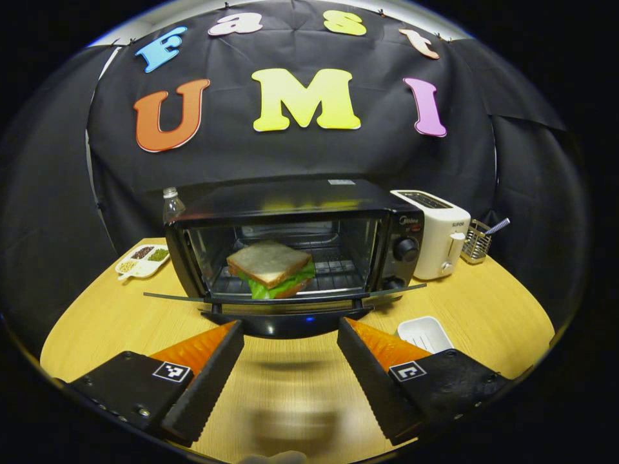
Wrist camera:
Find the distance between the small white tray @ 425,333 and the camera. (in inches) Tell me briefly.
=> Along the camera's viewing axis, the small white tray @ 425,333 is 8.8 inches out.
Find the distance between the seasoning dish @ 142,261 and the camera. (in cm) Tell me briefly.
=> Measured from the camera, the seasoning dish @ 142,261 is 39.8 centimetres away.
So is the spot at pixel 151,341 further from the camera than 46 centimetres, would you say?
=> no
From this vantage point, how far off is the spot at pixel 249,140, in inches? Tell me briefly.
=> The z-distance from the camera to the spot at pixel 249,140 is 21.2 inches.
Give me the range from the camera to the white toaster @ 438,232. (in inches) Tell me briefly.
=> The white toaster @ 438,232 is at a depth of 12.0 inches.
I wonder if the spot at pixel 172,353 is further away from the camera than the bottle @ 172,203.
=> no
